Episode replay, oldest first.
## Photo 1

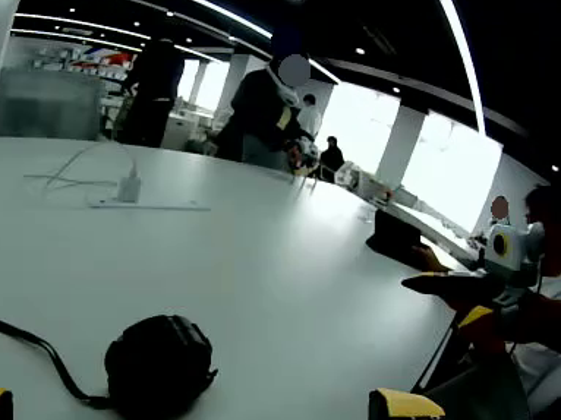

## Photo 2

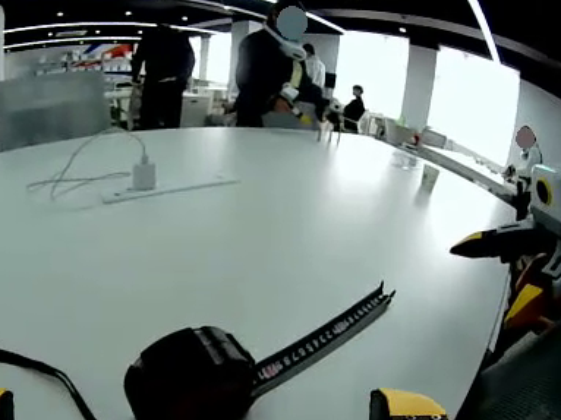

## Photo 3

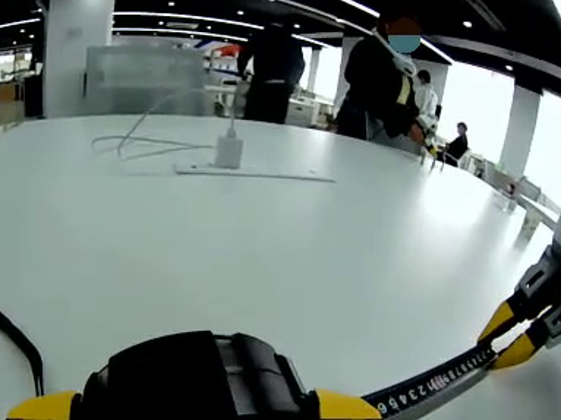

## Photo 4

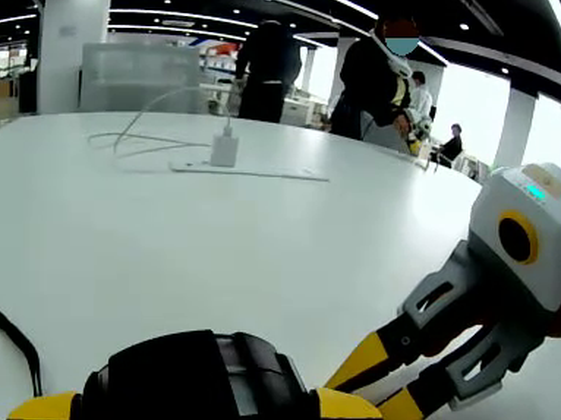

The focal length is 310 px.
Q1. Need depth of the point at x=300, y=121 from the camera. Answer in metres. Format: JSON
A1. {"estimate_m": 3.27}

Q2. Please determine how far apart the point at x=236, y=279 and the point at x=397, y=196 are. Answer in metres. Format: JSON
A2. {"estimate_m": 0.51}

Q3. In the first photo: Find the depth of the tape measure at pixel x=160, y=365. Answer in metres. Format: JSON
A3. {"estimate_m": 0.18}

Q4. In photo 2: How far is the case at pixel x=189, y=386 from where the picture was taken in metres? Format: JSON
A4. {"estimate_m": 0.14}

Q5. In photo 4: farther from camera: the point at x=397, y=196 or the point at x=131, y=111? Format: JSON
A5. {"estimate": "point at x=131, y=111"}

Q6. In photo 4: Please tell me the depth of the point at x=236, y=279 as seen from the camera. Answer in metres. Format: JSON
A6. {"estimate_m": 0.26}

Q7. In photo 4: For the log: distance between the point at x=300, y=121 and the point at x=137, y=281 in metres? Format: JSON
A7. {"estimate_m": 3.24}

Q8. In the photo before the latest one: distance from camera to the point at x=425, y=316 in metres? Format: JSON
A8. {"estimate_m": 0.27}

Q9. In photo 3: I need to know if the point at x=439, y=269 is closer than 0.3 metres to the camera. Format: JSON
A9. {"estimate": false}

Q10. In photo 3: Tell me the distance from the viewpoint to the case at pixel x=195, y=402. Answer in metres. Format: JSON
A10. {"estimate_m": 0.07}

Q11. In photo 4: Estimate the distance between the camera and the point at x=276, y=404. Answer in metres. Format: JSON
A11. {"estimate_m": 0.08}

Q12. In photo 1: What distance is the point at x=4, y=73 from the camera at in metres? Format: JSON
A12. {"estimate_m": 0.69}

